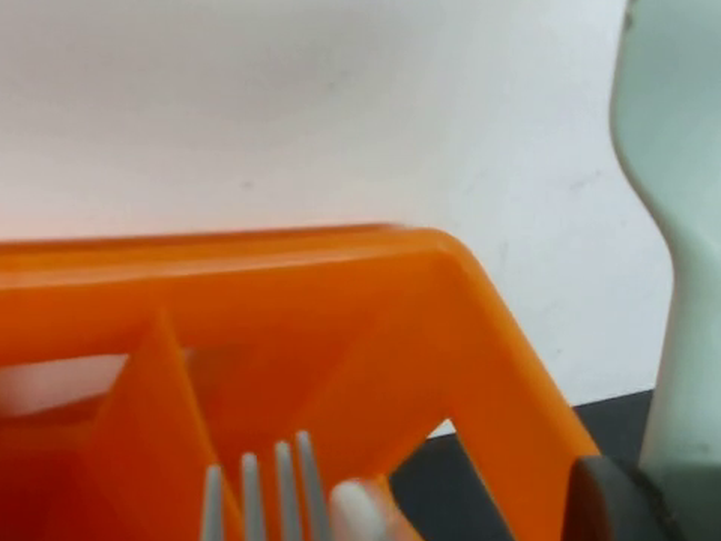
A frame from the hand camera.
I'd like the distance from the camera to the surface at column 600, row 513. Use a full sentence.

From the look of it, the surface at column 600, row 513 is 3.8 inches from the camera.

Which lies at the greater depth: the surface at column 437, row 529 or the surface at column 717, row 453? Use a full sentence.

Ranking the surface at column 437, row 529 and the surface at column 717, row 453 by depth, the farther comes out as the surface at column 437, row 529.

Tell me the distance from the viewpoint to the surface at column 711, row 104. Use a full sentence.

The depth of the surface at column 711, row 104 is 4.4 inches.

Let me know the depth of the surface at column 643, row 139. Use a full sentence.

Along the camera's viewing axis, the surface at column 643, row 139 is 4.3 inches out.

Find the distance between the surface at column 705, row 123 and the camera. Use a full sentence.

The image puts the surface at column 705, row 123 at a depth of 4.4 inches.

